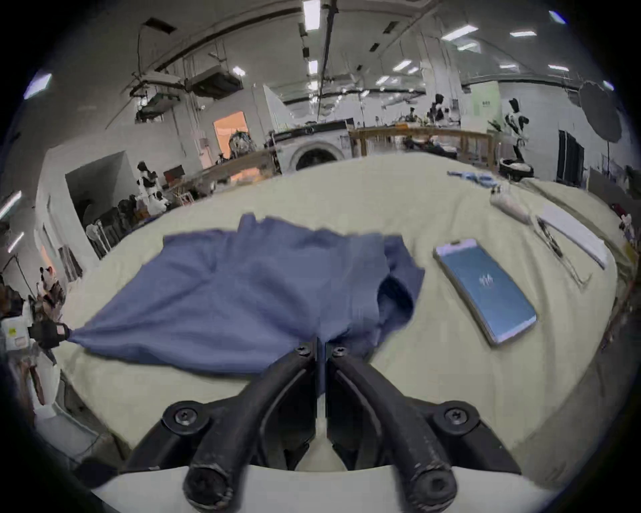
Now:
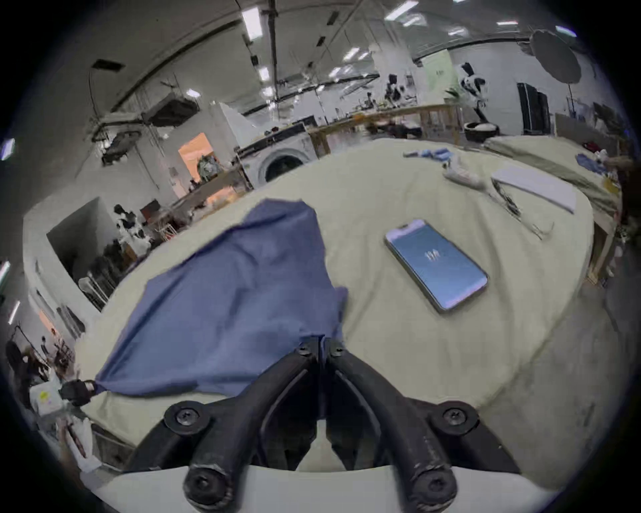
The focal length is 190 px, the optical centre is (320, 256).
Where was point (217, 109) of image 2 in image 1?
[259, 92]
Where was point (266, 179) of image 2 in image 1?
[297, 168]
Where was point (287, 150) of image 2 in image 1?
[324, 144]
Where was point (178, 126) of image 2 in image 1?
[218, 99]
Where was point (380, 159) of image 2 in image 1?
[422, 171]
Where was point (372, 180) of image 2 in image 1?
[415, 189]
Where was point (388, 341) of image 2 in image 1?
[433, 371]
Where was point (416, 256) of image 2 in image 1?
[469, 278]
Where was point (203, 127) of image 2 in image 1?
[243, 106]
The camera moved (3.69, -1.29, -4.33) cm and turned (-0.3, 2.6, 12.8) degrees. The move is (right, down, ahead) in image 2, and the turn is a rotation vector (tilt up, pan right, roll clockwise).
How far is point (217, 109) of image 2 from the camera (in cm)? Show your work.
In image 1: (259, 92)
Lens distortion: too large to triangulate
Depth by eye ≈ 419.1 cm
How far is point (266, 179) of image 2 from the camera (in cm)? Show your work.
In image 1: (297, 168)
Lens distortion: too large to triangulate
Depth by eye ≈ 145.7 cm
